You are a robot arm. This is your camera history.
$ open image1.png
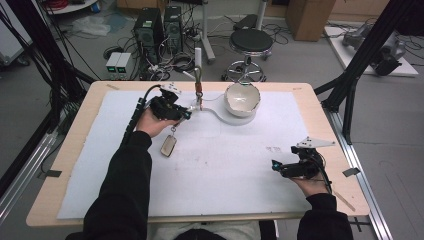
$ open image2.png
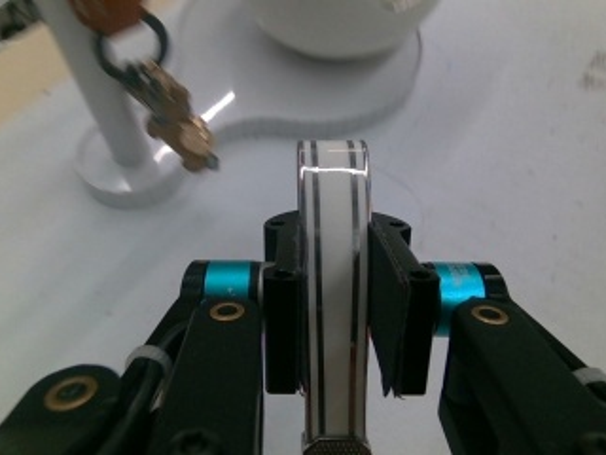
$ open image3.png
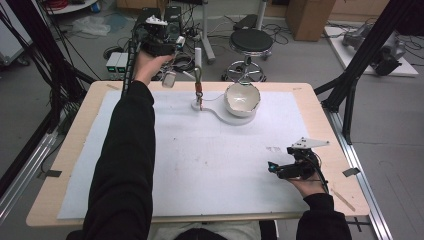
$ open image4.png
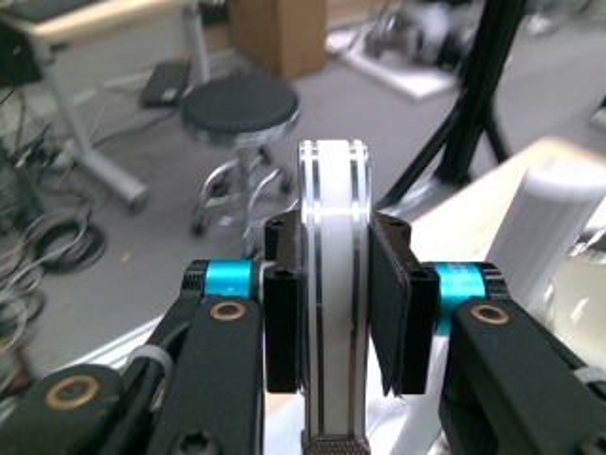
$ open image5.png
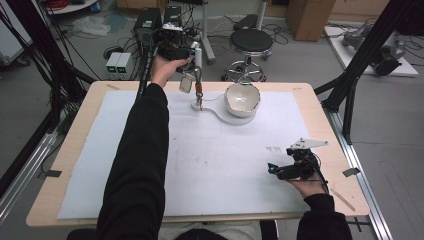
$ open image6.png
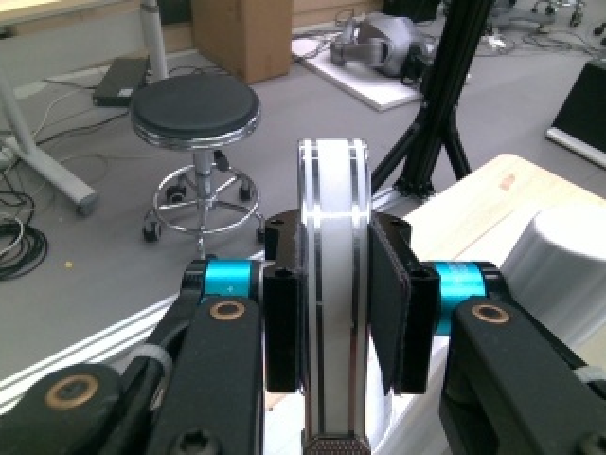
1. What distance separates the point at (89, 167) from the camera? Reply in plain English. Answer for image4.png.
The depth is 1.483 m.
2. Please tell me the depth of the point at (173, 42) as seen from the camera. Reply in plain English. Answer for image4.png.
It's about 1.637 m away.
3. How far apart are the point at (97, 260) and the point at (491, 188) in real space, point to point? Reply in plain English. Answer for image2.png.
That's roughly 0.224 m.
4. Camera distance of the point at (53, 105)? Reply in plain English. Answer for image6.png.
Depth: 1.770 m.
